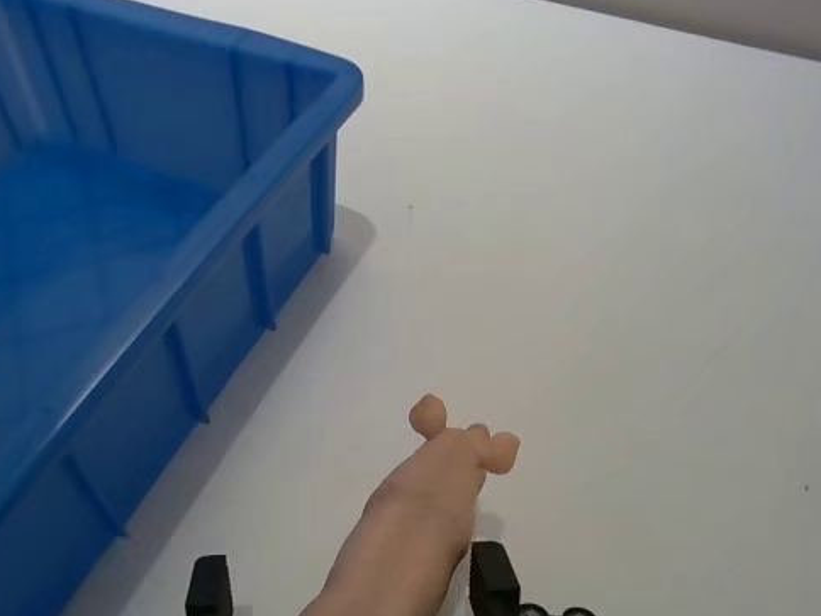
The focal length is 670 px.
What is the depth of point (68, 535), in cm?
17.7
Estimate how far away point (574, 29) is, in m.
0.389
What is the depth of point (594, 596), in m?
0.196
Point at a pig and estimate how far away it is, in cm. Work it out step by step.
Position in the image: (389, 545)
Edge pixels: (345, 542), (449, 588)
Apparent size = √((449 - 345)² + (588 - 542)²) = 114 px
Physical size ≈ 2.7 cm
Distance = focal length · physical size / apparent size = 670 · 2.7 / 114 = 15.9 cm
